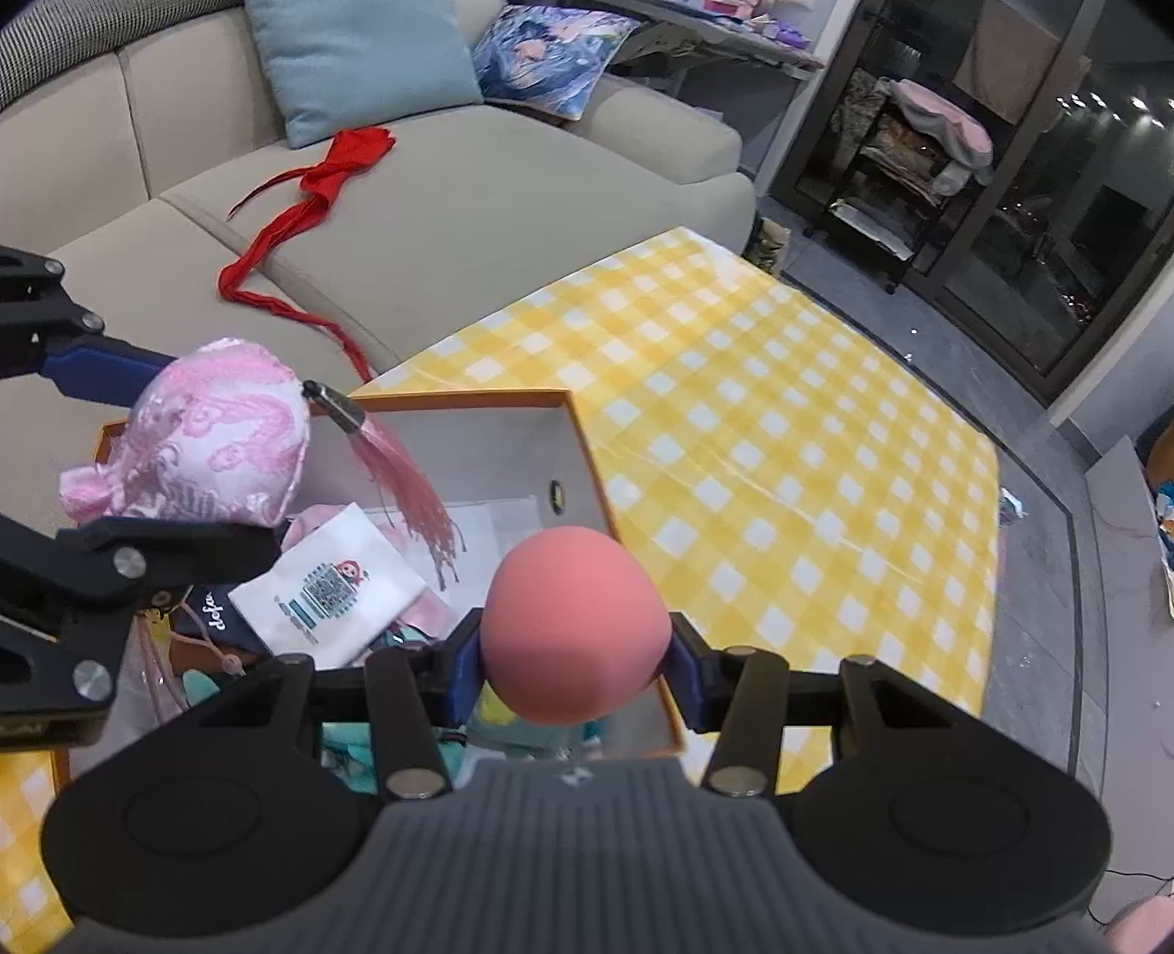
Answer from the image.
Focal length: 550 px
(1) In the image, to move the orange-rimmed box near column 580, row 447 to the red ribbon near column 317, row 183, is the direction down or up?
Solution: up
(2) Must the pouch near column 214, row 439 go left or right to be in the horizontal centre of the picture?
Solution: right
(3) Relative to where the white card near column 329, row 589 is, is the pink tassel near column 412, row 490 closer to the lens or farther from it?
Solution: closer
(4) In comparison with the pouch near column 214, row 439, is the pink tassel near column 412, row 490 positioned left or right in the photo?
Solution: right
(5) Measured against the orange-rimmed box near column 580, row 447, does the white card near column 329, row 589 sit left or right in the frame?
Solution: left
(6) Pick the red ribbon near column 317, row 183 as your reference: is the orange-rimmed box near column 580, row 447 to the left or to the right in the frame?
Solution: right
